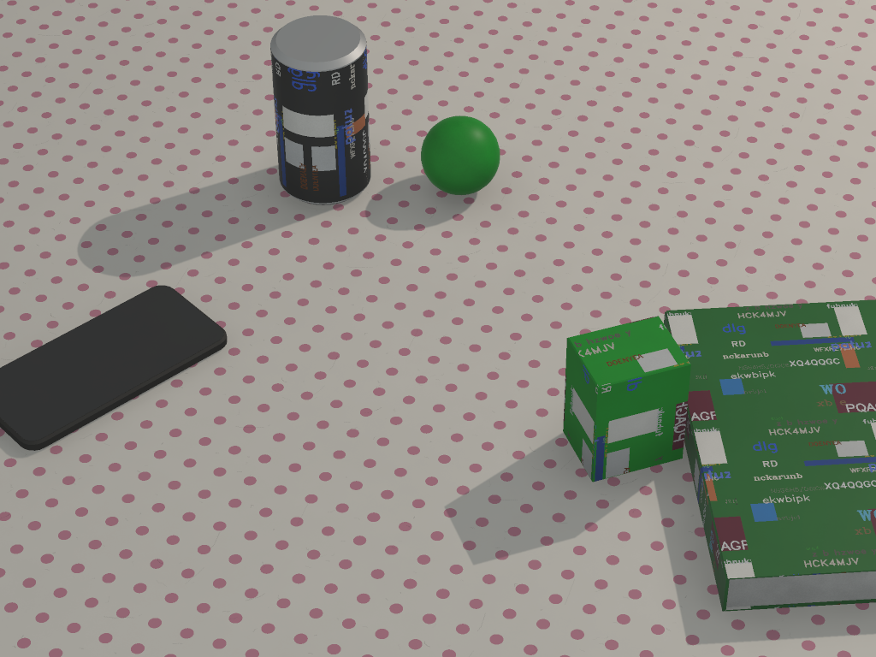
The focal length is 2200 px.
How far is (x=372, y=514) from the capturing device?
133.3 cm

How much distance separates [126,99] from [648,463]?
54.2 centimetres

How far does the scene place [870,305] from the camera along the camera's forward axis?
143.4cm

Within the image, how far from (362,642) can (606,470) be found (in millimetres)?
197

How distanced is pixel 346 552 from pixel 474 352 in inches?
7.66

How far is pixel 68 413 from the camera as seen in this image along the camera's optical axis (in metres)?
1.391

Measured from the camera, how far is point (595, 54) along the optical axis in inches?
67.16

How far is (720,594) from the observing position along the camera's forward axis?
4.184 ft

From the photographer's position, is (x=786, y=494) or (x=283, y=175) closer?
(x=786, y=494)

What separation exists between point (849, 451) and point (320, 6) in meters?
0.642

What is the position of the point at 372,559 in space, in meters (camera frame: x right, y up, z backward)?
(-0.039, -0.138, -1.305)

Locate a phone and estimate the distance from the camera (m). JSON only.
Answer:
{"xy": [103, 365], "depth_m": 1.425}

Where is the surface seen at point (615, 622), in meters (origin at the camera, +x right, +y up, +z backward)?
(0.102, -0.170, -1.267)

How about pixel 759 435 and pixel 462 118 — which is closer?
pixel 759 435

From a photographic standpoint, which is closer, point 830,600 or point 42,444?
point 830,600

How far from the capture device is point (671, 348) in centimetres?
132.5

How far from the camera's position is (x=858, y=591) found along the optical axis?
127.3 centimetres

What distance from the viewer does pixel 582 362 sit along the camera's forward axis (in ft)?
4.322

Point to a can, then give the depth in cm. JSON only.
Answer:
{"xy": [322, 109], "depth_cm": 150.5}
